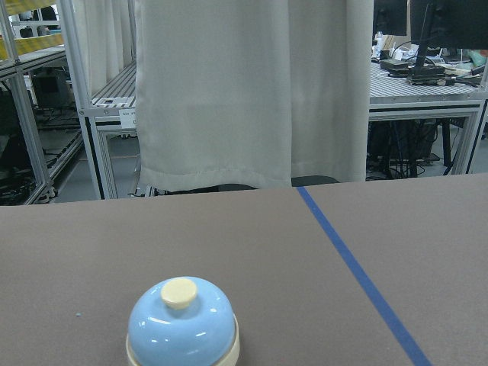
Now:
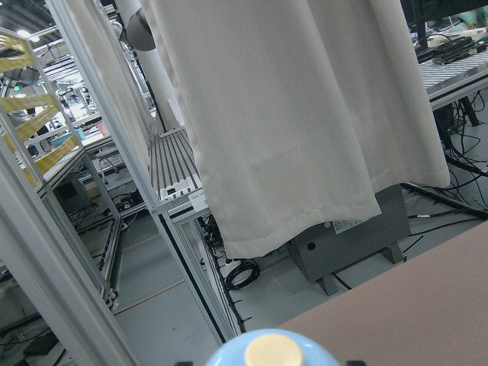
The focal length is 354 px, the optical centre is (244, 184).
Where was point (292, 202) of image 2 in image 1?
[217, 154]
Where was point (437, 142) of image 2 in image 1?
[362, 147]
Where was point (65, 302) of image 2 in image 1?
out of view
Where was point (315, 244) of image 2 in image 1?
hidden
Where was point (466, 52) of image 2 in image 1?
[435, 81]
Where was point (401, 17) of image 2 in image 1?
[369, 15]
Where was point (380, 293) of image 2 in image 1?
[162, 206]
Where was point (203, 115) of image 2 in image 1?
[155, 38]
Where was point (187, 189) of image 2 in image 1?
[122, 104]
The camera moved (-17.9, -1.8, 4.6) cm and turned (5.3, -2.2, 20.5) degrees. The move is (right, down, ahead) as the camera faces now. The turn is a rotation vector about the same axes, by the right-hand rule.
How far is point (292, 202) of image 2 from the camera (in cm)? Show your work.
In image 1: (217, 154)
Lens distortion: small
Corrected for the turn = (217, 154) rotated by (-5.3, 2.2, -20.5) degrees = (227, 195)
Parallax in x = 227 - 292 = -65 px
Pixels from centre = 227 - 244 = -17 px
Depth = (focal length × move right - pixels from centre × move ahead) / parallax = (354 × (-17.9) - (-17) × 4.6) / (-65) = (-6336.6 - (-78.2)) / (-65) = -6258.4 / (-65) = 96.3 cm
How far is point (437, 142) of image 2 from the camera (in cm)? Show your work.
In image 1: (362, 147)
Lens distortion: small
Corrected for the turn = (362, 147) rotated by (-5.3, 2.2, -20.5) degrees = (361, 138)
Parallax in x = 361 - 437 = -76 px
Pixels from centre = 361 - 244 = 117 px
Depth = (focal length × move right - pixels from centre × move ahead) / parallax = (354 × (-17.9) - 117 × 4.6) / (-76) = (-6336.6 - 538.2) / (-76) = -6874.8 / (-76) = 90.5 cm
